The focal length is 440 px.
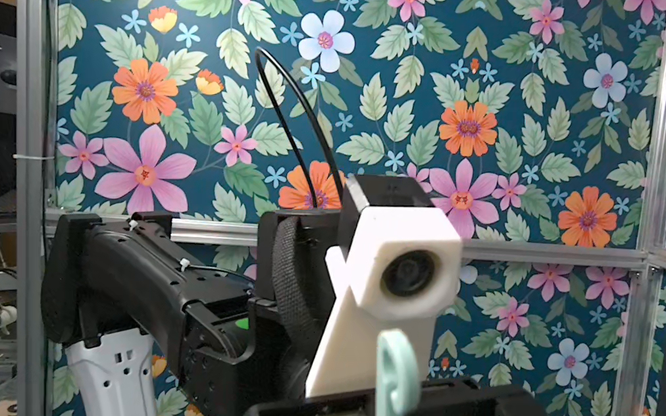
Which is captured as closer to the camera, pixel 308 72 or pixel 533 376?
pixel 308 72

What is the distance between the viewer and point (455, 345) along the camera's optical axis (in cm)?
77.5

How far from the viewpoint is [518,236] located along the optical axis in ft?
2.482

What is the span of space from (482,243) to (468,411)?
2.008 feet

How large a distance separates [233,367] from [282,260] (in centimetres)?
6.9

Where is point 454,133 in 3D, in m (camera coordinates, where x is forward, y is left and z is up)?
(0.738, -0.212, 0.119)

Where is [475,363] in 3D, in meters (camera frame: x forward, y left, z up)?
(0.779, -0.267, -0.266)

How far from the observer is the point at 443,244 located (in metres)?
0.151

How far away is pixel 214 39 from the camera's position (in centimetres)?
71.0

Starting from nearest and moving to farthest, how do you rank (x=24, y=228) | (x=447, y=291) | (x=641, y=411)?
(x=447, y=291) < (x=24, y=228) < (x=641, y=411)

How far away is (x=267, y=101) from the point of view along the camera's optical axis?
28.47 inches

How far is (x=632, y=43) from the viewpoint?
0.733 metres

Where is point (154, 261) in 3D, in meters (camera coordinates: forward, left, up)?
(0.377, 0.138, -0.040)

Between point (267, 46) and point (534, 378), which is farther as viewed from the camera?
point (534, 378)

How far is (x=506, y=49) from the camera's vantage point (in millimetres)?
728

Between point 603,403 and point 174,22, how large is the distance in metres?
0.984

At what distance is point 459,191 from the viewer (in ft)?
2.450

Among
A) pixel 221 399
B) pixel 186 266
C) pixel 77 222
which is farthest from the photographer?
pixel 77 222

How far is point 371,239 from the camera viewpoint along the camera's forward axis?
151 mm

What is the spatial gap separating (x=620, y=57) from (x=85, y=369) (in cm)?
88.7

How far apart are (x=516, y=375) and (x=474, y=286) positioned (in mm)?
186

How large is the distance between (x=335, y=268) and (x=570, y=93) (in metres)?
0.721

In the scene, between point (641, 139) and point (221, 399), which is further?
point (641, 139)
